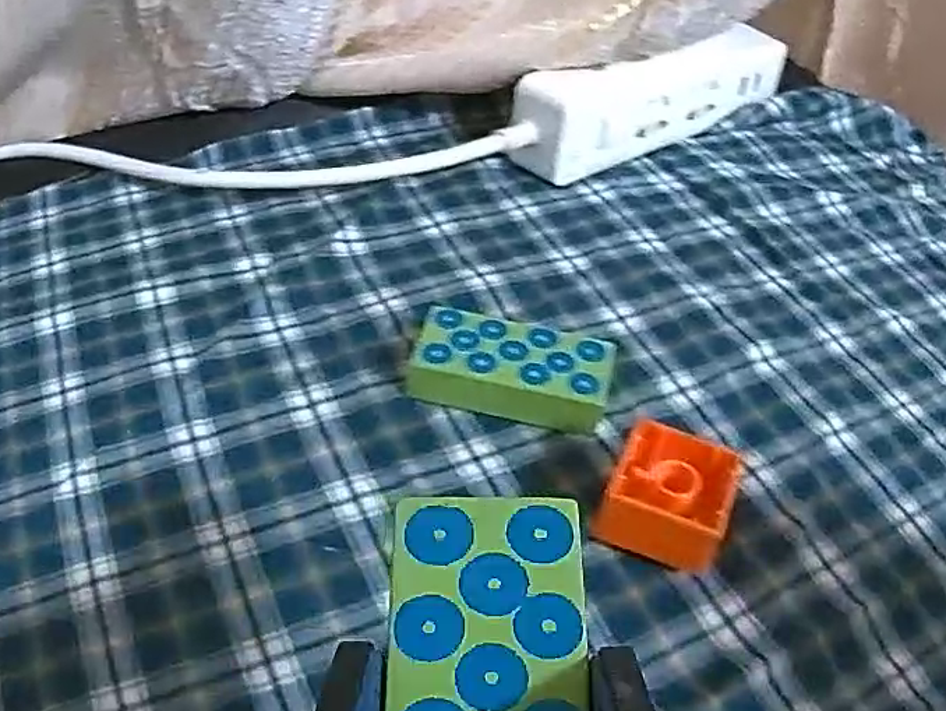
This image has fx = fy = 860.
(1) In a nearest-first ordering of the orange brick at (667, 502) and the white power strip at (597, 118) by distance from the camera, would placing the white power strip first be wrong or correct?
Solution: wrong
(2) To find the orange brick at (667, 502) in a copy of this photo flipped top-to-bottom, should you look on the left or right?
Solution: right
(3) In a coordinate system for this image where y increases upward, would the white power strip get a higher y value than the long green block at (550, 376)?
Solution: yes
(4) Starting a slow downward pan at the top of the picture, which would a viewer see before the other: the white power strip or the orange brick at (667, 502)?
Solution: the white power strip
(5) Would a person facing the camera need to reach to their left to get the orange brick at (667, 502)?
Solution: yes
